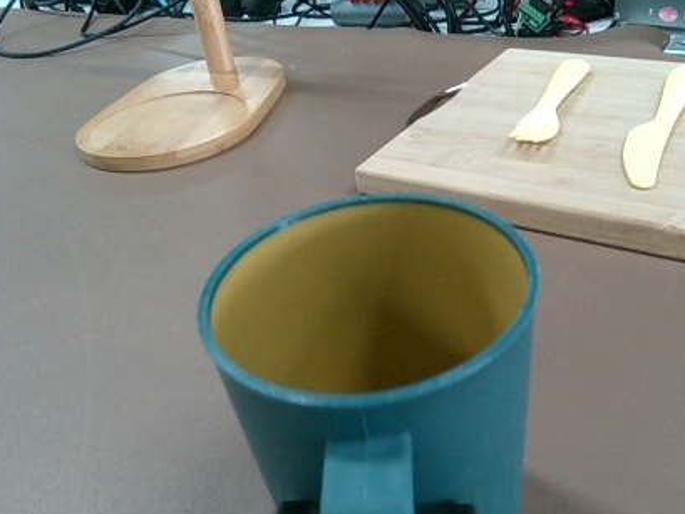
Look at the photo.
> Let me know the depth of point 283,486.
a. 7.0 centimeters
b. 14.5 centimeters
b
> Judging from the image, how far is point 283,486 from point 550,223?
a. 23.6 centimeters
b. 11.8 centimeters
a
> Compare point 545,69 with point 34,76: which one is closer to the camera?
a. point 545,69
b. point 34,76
a
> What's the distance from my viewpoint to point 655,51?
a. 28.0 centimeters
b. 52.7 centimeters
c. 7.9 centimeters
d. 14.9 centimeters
b
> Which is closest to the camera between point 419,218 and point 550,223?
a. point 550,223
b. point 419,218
b
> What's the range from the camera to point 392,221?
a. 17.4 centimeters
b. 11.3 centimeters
a
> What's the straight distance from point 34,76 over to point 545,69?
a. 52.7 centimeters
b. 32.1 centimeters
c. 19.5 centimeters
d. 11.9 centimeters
a
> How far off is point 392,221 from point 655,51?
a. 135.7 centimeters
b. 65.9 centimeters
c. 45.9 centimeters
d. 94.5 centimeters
c
